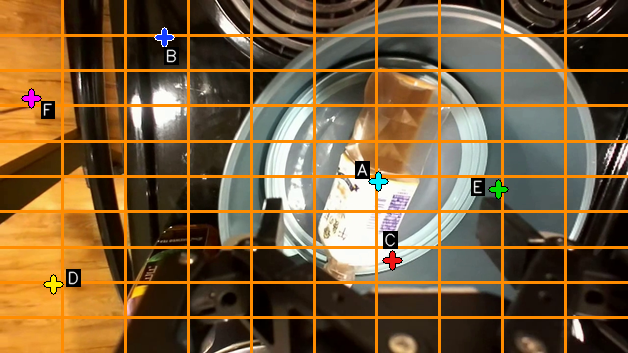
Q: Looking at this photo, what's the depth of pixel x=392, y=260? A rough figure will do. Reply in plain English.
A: The depth of pixel x=392, y=260 is 15in.
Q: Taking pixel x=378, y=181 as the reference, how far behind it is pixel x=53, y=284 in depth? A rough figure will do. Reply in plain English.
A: Depth-wise, pixel x=53, y=284 exceeds pixel x=378, y=181 by 42in.
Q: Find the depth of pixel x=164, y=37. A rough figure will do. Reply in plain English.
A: Pixel x=164, y=37 has a depth from the camera of 13in.
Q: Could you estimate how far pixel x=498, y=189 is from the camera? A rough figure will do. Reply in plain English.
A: Pixel x=498, y=189 appears at a camera distance of 14in.
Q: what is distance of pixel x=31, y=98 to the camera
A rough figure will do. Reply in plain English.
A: From the viewpoint of this photo, pixel x=31, y=98 is 44in away.
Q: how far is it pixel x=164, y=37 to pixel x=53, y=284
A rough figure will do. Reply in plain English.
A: The segment joining pixel x=164, y=37 and pixel x=53, y=284 has a length of 57in.
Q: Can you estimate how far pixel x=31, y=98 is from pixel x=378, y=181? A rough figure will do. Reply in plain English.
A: Pixel x=378, y=181 and pixel x=31, y=98 are 50in apart.
